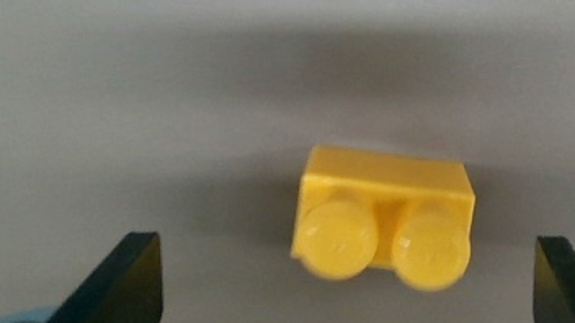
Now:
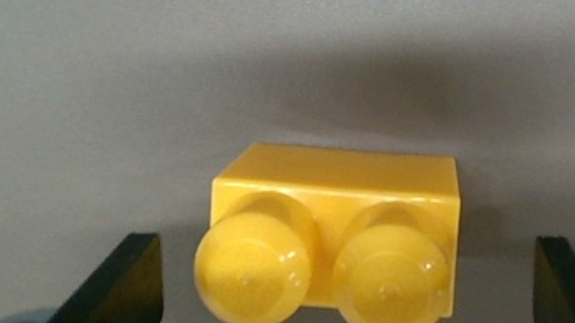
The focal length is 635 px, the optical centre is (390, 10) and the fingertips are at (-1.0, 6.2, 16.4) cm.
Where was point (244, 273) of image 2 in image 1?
[335, 242]
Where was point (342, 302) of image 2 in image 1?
[397, 264]
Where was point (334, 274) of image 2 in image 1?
[393, 246]
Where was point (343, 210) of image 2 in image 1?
[394, 200]
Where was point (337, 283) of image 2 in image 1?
[395, 251]
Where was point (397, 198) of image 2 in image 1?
[432, 194]
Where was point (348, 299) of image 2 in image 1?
[404, 263]
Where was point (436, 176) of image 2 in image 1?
[456, 181]
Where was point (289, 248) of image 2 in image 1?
[365, 227]
